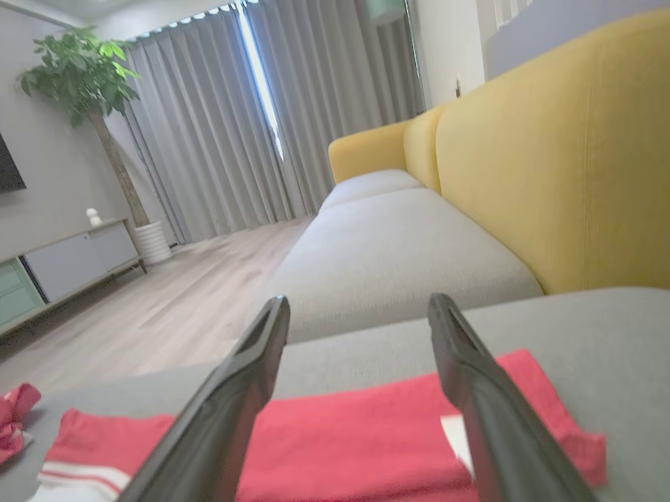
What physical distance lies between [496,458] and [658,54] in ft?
1.903

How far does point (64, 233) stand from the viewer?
8.830 ft

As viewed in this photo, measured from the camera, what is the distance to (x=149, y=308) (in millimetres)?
2016

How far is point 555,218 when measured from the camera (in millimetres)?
520

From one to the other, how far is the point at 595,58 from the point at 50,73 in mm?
3556

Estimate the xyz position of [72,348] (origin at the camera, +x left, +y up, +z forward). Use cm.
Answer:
(131.0, -48.7, 172.3)

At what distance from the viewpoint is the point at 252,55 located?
11.234 ft

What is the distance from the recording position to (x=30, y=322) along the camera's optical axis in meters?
2.265

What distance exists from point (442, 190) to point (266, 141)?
8.485 feet

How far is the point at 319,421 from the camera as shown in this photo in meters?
0.268

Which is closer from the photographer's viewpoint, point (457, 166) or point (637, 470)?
point (637, 470)

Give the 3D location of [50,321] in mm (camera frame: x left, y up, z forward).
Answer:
(1886, -466, 2299)

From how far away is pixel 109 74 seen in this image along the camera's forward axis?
291.2 cm

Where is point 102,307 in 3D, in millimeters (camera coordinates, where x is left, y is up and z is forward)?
(1520, -374, 2280)

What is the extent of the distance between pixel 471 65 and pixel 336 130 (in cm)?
193.8

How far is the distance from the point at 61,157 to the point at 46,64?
2.273 feet

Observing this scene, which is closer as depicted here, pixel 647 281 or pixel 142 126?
pixel 647 281

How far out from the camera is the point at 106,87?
290.0 centimetres

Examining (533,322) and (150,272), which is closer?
(533,322)

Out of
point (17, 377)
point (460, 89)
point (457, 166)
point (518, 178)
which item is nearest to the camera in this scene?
point (518, 178)

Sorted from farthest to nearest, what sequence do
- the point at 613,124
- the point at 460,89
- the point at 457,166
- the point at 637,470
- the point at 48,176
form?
the point at 48,176 → the point at 460,89 → the point at 457,166 → the point at 613,124 → the point at 637,470

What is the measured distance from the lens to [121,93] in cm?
291.8

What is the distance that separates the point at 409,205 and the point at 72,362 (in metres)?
1.626
